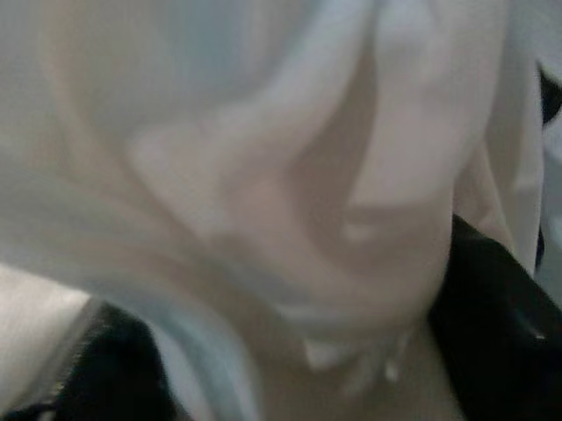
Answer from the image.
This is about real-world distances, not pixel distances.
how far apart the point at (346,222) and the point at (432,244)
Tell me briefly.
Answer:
Somewhere around 15 millimetres.
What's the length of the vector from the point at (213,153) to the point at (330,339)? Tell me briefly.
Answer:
About 38 millimetres, straight-line.
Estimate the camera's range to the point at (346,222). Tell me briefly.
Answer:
About 65 millimetres.
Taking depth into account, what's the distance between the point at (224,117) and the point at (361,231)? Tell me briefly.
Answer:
I get 32 millimetres.
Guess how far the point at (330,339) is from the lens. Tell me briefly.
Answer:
About 62 millimetres.
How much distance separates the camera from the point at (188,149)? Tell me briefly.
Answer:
About 62 millimetres.
